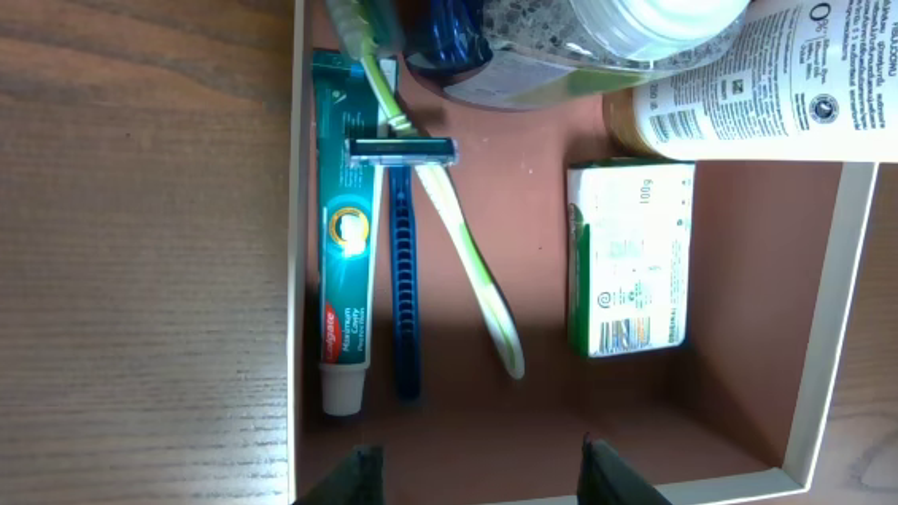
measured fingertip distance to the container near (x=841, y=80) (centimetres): 13.7
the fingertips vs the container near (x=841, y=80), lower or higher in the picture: lower
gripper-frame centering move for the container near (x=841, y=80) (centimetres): right by 9.8, then up by 6.2
